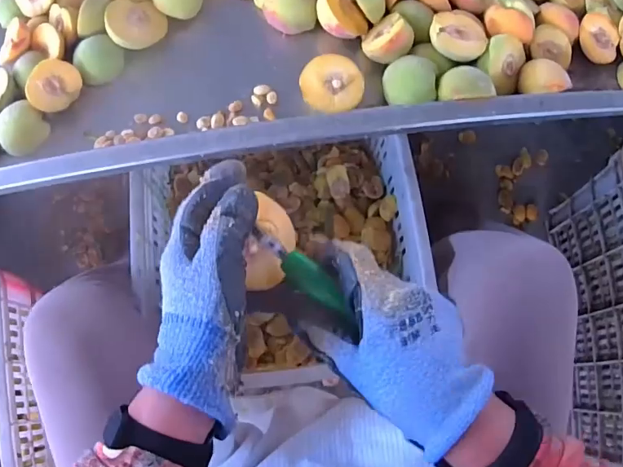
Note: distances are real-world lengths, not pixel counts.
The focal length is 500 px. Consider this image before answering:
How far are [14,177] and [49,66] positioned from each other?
137 millimetres

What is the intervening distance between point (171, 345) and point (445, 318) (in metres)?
0.165

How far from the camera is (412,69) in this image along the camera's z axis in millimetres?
458

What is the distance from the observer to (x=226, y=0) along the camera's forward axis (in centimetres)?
53.8

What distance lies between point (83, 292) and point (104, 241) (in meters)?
0.455

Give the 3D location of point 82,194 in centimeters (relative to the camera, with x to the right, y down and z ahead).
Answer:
(-42.2, -7.3, 85.9)

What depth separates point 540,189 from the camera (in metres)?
0.922

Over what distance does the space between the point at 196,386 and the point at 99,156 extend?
0.890 ft

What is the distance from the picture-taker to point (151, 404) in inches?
10.47

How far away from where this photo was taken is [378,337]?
276 mm

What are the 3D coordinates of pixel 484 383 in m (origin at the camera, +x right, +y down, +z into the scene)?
(0.103, 0.085, 0.269)

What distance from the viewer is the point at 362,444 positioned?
46.4 cm

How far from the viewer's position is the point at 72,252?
83.9 cm

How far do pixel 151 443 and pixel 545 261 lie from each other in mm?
392

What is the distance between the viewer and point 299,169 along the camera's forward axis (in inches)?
29.82

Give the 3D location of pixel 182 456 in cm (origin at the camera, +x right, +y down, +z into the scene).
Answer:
(-7.0, 12.9, 26.2)

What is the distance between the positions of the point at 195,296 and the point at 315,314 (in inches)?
3.03

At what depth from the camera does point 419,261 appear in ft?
1.944
